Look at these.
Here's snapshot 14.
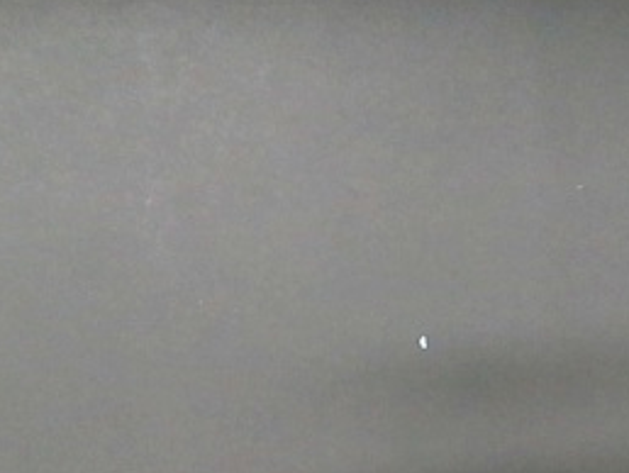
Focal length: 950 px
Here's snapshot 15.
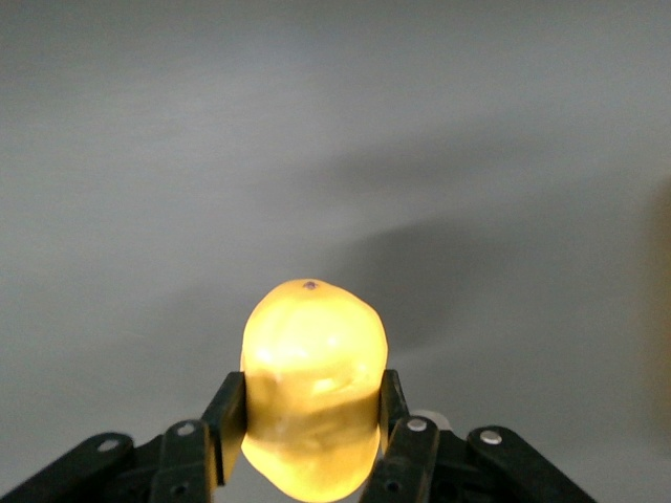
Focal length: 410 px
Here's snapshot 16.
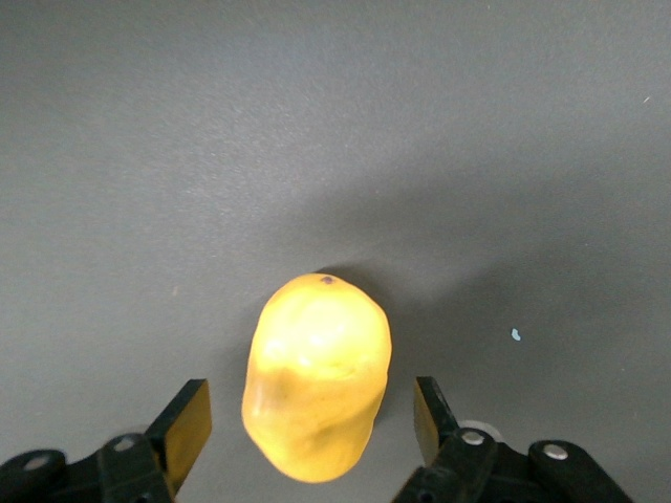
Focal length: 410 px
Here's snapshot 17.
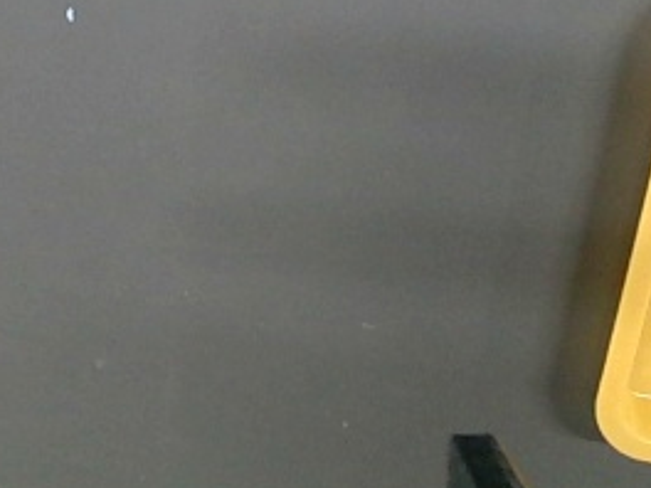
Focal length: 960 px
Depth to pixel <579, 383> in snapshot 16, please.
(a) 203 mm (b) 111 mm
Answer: (a)
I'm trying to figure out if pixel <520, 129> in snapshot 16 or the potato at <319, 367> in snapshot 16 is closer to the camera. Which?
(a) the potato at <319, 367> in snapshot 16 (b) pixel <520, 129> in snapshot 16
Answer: (a)
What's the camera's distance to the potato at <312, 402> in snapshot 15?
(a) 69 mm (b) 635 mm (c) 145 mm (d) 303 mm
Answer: (c)
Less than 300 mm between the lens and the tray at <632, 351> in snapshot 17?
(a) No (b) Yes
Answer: (a)
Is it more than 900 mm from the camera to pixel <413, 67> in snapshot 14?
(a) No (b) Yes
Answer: (a)
